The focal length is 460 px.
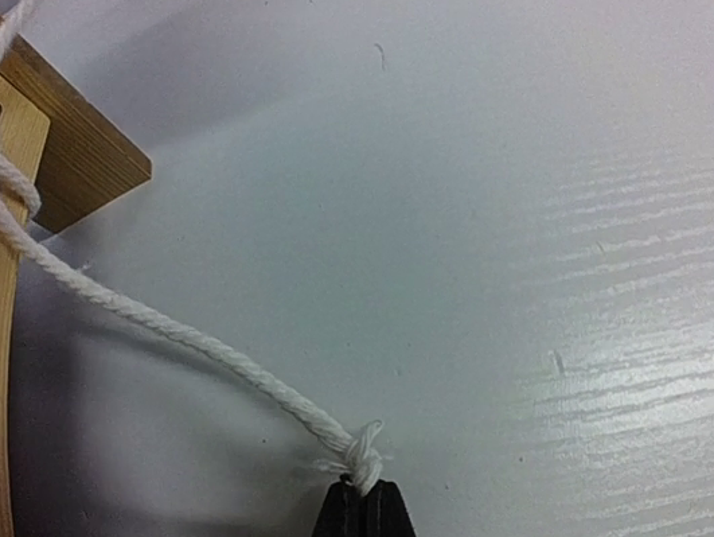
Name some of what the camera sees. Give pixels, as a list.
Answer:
- white twisted cord [153, 323]

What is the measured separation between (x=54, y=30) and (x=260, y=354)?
38.2 cm

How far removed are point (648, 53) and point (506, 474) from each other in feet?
0.476

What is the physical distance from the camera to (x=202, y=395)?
0.127 meters

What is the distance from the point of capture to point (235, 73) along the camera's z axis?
0.595ft

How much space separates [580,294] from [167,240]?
134 millimetres

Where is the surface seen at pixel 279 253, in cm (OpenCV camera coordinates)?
(-2.4, -0.4, 13.7)

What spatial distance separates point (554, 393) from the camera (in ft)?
0.326

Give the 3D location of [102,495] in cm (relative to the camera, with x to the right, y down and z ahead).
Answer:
(-8.5, 7.5, 12.4)

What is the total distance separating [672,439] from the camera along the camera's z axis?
3.37 inches

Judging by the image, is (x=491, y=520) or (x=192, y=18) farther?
(x=192, y=18)

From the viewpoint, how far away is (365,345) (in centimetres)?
11.8

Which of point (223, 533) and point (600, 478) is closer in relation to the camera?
point (600, 478)

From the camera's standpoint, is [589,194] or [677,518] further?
[589,194]

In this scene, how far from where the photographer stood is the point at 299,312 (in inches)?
5.04

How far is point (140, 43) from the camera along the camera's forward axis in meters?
0.227

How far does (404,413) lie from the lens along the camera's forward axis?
0.357ft

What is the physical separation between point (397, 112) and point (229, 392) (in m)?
0.102
